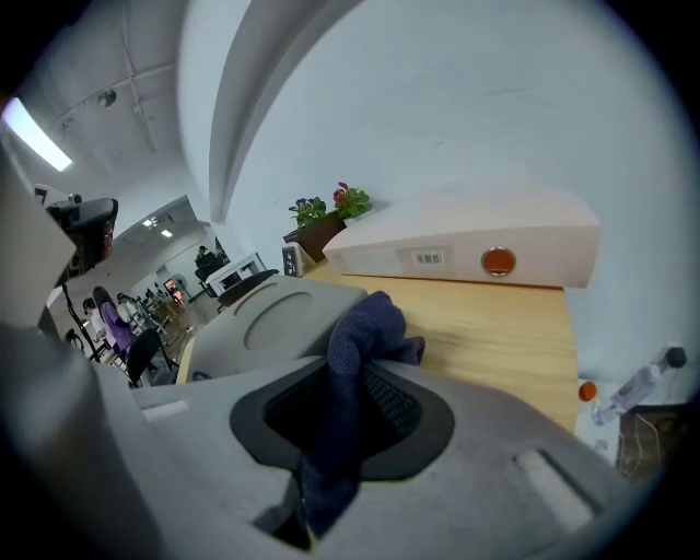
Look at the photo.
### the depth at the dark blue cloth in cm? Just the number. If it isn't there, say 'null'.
9.7

